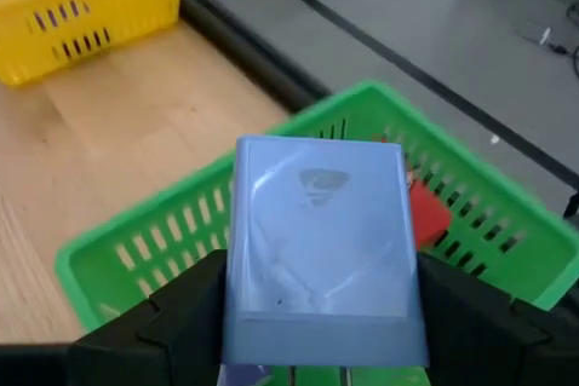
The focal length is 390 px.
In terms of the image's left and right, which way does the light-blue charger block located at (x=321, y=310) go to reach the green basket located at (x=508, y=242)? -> right
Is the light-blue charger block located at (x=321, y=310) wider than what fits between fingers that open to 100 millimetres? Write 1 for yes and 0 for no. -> 0
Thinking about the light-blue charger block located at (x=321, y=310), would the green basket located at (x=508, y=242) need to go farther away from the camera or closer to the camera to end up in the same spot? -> closer
